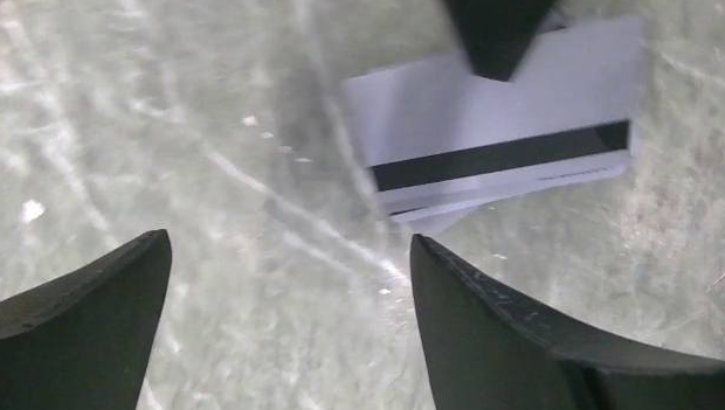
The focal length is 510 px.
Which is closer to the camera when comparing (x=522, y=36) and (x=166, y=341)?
(x=522, y=36)

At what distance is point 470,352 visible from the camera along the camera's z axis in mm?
98

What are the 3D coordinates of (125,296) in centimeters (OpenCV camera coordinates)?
(-5.4, 2.1, 11.0)

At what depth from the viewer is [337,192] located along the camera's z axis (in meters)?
0.22

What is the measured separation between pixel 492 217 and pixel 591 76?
0.07m

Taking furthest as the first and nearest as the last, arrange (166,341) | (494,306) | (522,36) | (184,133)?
1. (166,341)
2. (184,133)
3. (522,36)
4. (494,306)

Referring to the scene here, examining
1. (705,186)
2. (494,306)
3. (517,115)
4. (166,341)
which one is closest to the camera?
(494,306)

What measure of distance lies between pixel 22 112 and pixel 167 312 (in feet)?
0.42

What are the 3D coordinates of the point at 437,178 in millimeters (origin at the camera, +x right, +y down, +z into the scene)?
(27, -10, 188)

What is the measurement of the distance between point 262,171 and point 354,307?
0.242ft

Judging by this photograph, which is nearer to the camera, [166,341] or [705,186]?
[705,186]

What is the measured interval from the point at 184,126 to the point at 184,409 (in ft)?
0.48

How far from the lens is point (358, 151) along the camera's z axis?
8.38 inches

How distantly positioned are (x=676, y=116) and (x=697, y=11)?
1.40 inches

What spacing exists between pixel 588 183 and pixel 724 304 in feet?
0.21

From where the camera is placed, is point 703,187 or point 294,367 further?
point 294,367

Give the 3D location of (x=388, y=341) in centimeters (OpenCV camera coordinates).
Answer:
(1.1, 6.0, 22.8)

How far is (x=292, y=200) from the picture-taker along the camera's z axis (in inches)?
8.79

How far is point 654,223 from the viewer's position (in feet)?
0.65

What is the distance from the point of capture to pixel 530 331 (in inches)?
3.26

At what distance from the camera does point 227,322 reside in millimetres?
243

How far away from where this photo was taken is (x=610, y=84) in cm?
15.9

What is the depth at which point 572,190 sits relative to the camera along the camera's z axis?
0.20 m
